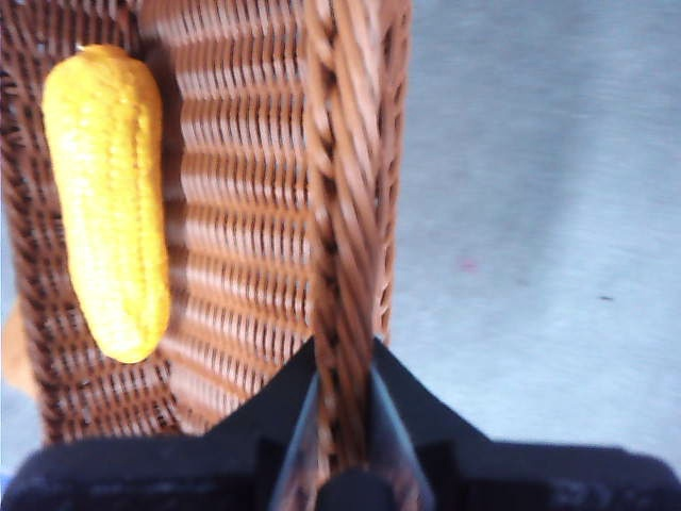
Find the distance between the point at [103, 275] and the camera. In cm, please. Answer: approx. 20.6 cm
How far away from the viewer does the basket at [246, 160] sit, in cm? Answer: approx. 19.1 cm
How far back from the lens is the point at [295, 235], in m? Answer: approx. 0.181 m
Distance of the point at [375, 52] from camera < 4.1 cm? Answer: no
